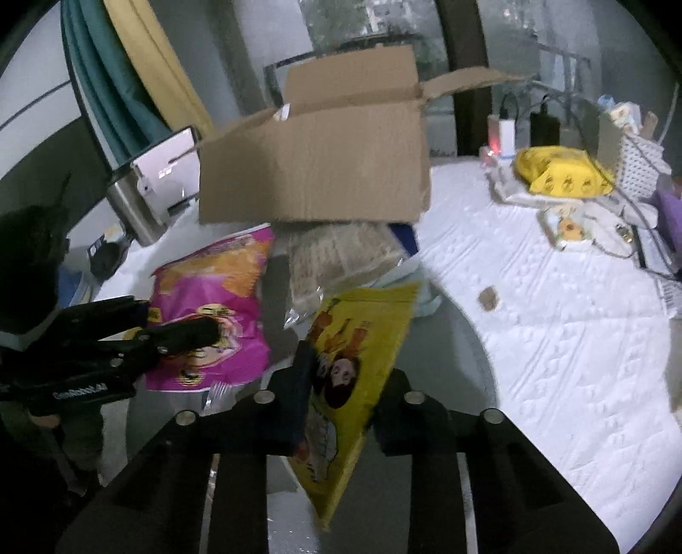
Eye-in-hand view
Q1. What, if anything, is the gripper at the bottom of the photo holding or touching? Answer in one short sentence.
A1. It is holding a yellow packet with cartoon pictures on it.

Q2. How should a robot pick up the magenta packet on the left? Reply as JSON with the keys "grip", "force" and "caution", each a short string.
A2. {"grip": "pinch it by the flat sealed edge", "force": "light", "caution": "avoid squeezing the middle, which could crush the contents or burst the packet"}

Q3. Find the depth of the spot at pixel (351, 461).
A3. 0.071 meters

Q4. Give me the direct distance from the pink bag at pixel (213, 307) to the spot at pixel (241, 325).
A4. 0.020 meters

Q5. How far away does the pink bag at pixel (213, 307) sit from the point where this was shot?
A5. 0.143 meters

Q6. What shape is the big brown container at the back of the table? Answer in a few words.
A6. A rectangular box with open flaps.

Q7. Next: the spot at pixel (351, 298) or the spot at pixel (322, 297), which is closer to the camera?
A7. the spot at pixel (351, 298)

